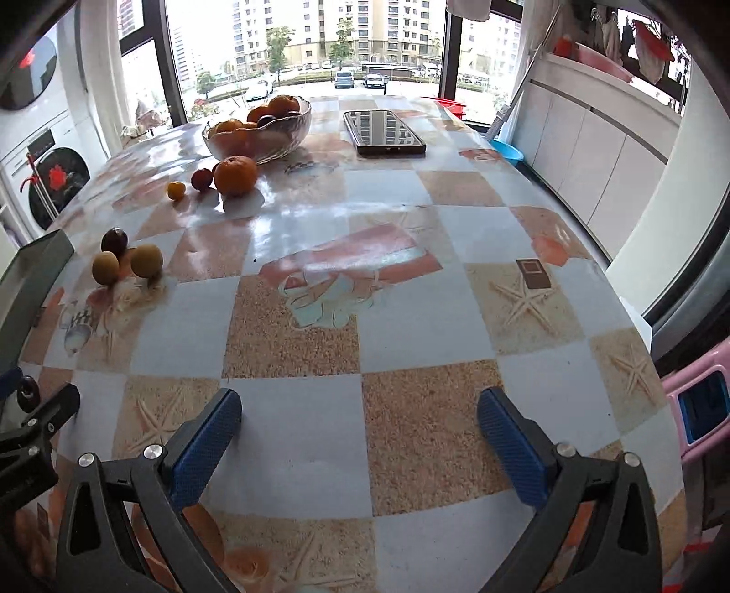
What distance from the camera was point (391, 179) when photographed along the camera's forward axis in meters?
0.22

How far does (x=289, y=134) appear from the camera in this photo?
0.23 metres

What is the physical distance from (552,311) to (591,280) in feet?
0.20

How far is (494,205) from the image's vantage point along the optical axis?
0.654 ft

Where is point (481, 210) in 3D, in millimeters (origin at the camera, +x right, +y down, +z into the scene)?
(97, -79, 195)

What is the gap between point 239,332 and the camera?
13.4 cm

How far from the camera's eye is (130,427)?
99 millimetres

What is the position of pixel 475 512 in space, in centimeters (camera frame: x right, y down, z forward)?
(4.6, 7.9, 8.3)

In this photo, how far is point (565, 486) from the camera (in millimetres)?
46

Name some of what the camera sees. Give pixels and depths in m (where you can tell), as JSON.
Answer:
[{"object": "orange", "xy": [235, 174], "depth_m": 0.194}, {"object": "glass bowl", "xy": [259, 135]}, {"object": "black phone", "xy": [384, 132], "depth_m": 0.277}, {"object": "small yellow fruit", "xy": [175, 189], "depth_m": 0.214}]

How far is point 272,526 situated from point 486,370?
0.12 meters

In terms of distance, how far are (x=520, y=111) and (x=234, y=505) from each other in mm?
2047

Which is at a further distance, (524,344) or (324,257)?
(324,257)

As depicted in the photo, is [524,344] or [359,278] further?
[359,278]

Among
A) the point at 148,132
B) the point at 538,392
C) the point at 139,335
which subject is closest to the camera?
the point at 538,392

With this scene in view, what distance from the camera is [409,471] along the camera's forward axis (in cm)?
9.6

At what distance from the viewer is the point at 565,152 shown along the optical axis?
3.234 feet

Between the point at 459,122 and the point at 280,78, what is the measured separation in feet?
9.57
